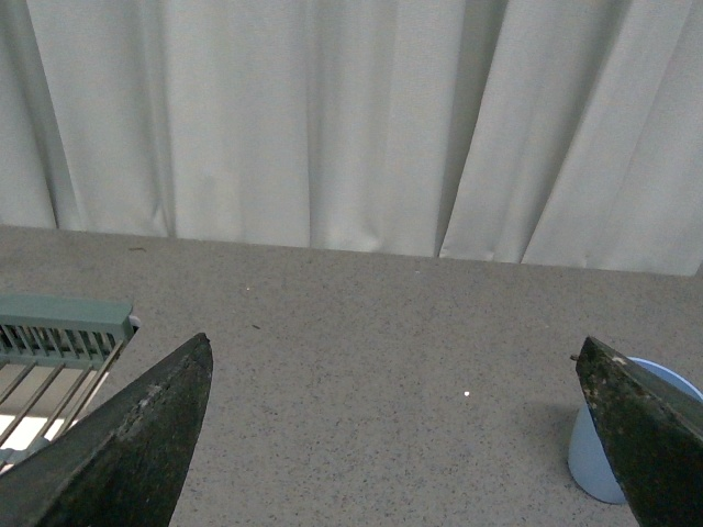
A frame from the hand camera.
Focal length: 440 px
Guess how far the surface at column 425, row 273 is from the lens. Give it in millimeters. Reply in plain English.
627 mm, roughly.
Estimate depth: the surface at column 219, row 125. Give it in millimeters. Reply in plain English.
I'd estimate 572 mm.
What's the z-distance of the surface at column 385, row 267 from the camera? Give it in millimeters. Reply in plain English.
It's roughly 634 mm from the lens.
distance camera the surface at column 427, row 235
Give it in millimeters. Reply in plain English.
Roughly 648 mm.
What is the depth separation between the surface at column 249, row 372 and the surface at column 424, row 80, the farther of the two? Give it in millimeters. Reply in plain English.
73 mm.
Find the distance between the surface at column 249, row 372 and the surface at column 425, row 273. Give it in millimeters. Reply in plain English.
About 291 mm.
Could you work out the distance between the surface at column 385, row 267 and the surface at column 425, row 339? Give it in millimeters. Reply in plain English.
The distance is about 152 mm.
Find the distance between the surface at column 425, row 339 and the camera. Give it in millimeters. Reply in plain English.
Close to 514 mm.
